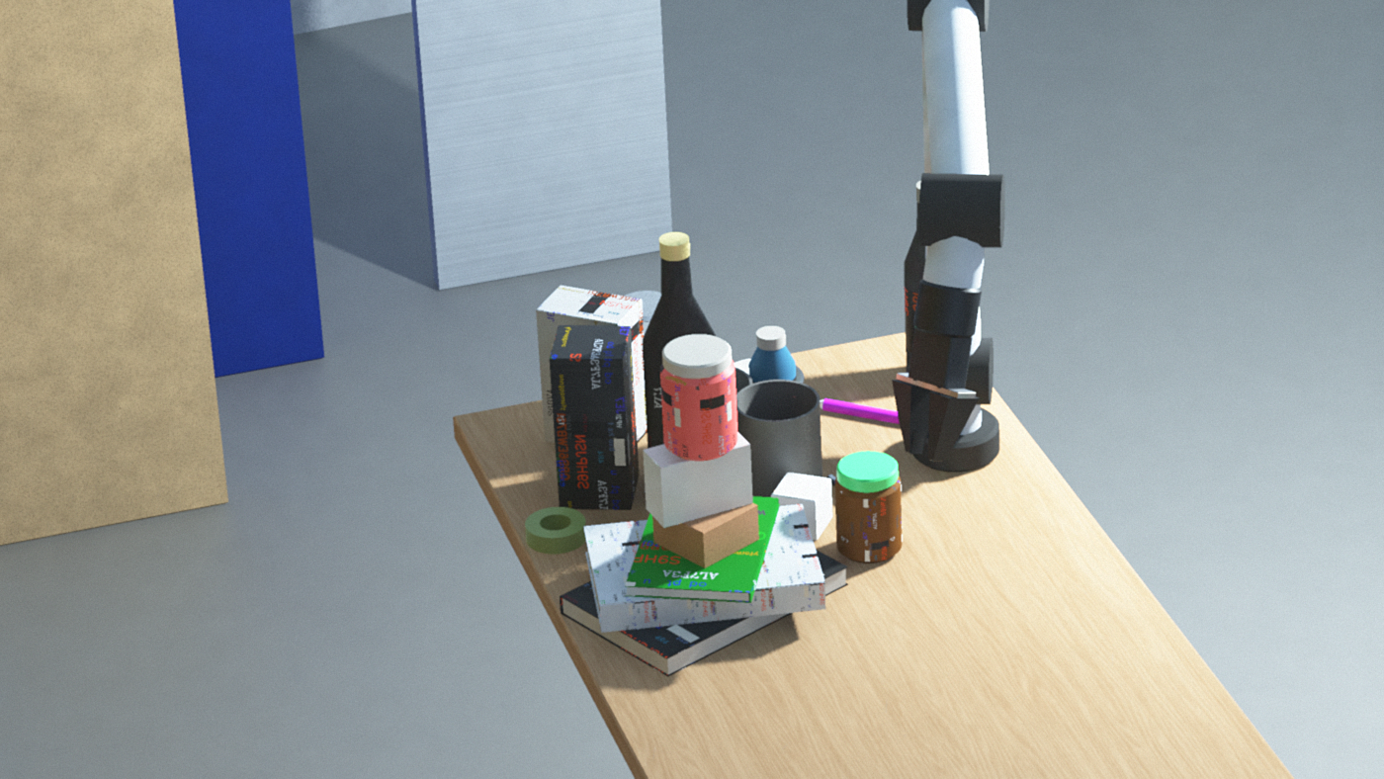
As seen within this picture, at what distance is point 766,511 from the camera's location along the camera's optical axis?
4.321 m

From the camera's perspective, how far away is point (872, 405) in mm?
4631

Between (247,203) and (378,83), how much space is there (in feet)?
3.192

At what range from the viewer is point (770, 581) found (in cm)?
422.7

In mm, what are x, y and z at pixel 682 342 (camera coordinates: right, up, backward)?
(-9, 45, -4186)

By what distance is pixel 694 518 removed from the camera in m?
4.233

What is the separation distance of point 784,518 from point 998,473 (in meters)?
0.282

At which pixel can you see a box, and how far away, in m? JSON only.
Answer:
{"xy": [594, 416], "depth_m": 4.411}

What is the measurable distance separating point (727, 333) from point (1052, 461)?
1.894ft

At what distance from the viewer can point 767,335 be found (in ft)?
14.828

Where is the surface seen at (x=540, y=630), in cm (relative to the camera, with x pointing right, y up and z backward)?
(-18.9, -30.0, -540.9)

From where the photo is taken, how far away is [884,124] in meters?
6.637

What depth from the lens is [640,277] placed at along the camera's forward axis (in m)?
6.229

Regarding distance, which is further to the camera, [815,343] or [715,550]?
[815,343]

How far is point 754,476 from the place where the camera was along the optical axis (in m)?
4.435

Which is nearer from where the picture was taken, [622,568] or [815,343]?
[622,568]

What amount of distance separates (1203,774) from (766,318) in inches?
85.93
